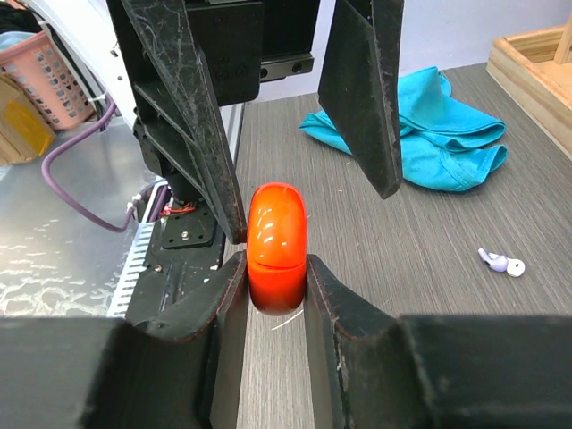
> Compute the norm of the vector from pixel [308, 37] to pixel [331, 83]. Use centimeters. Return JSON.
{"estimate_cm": 2.9}
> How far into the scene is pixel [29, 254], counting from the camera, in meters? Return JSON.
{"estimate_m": 0.496}
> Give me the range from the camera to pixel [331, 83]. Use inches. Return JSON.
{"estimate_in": 6.8}
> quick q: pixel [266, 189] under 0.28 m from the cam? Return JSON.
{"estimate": true}
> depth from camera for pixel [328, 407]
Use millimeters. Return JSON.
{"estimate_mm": 70}
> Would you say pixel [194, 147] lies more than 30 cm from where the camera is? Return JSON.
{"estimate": false}
